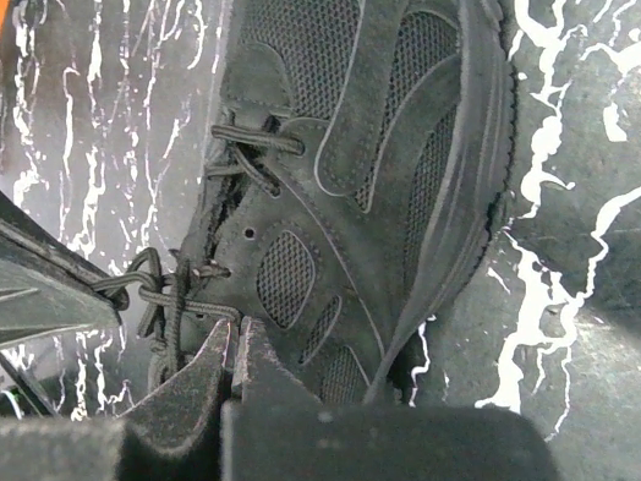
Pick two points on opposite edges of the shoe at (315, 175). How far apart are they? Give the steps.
True size ≈ 10.2 cm
Edges: (208, 164), (498, 196)
Apparent size = sqrt((498 - 208)^2 + (196 - 164)^2) = 292 px
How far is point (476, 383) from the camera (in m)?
0.212
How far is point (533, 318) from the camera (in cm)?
19.2
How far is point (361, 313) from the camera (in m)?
0.177
